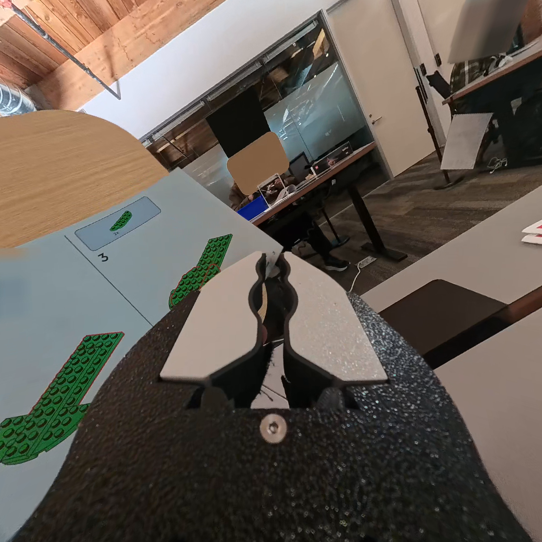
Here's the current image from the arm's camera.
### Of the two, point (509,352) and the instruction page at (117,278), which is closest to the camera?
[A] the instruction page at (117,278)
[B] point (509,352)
[A] the instruction page at (117,278)

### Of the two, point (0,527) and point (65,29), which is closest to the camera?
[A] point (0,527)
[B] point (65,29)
[A] point (0,527)

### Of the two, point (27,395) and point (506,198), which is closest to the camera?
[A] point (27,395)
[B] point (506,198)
[A] point (27,395)

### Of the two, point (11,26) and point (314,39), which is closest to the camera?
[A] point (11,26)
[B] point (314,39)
[A] point (11,26)

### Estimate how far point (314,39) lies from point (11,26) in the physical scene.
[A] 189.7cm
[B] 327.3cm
[B] 327.3cm

